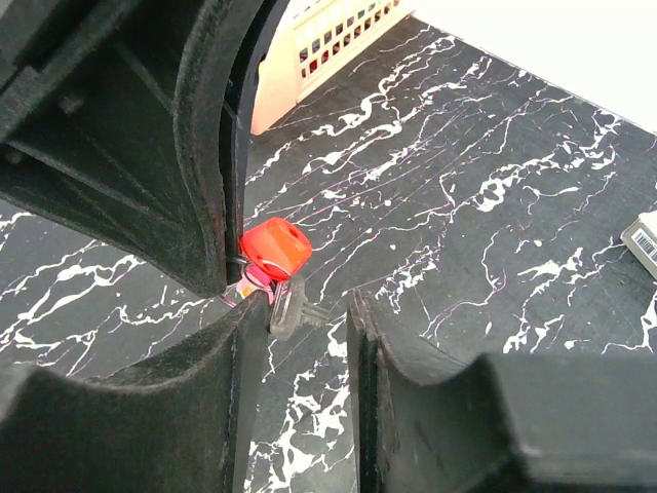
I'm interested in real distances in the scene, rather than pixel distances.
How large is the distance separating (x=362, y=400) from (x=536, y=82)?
49.0cm

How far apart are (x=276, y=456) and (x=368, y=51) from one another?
0.464 m

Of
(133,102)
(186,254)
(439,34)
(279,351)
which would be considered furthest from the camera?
(439,34)

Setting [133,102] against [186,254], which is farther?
[186,254]

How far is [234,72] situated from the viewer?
0.094 meters

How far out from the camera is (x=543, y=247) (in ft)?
1.141

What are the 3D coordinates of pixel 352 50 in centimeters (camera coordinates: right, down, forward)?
(2.9, -24.7, 49.7)

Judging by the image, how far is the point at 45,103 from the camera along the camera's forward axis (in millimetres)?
81

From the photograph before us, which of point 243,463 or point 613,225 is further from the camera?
point 613,225

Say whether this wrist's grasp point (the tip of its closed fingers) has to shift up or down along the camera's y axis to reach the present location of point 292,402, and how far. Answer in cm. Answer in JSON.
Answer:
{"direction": "down", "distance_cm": 9.4}

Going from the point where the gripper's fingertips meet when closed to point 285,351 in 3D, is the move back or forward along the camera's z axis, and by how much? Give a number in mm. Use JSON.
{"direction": "forward", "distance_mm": 164}

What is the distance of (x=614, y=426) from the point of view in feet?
0.101

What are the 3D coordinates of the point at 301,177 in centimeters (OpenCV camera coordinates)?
(-2.8, -7.3, 40.6)

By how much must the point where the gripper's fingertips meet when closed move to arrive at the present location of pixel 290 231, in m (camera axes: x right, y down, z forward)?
(-0.007, -0.024, 0.006)

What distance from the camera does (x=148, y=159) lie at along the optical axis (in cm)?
10.3

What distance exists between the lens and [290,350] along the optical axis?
1.030 ft

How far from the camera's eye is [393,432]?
61mm

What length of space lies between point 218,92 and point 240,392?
6.6cm

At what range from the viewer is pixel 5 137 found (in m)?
0.086

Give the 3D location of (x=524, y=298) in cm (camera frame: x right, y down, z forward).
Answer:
(15.7, 3.9, 32.5)

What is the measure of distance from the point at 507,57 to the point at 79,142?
0.527m

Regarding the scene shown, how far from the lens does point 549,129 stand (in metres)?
0.420

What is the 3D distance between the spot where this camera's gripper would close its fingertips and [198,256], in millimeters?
42

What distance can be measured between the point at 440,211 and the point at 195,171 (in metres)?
0.310

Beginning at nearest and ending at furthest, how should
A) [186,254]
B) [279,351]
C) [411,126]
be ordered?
[186,254] → [279,351] → [411,126]

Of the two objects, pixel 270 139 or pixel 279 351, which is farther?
pixel 270 139

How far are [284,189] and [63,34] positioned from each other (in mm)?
334
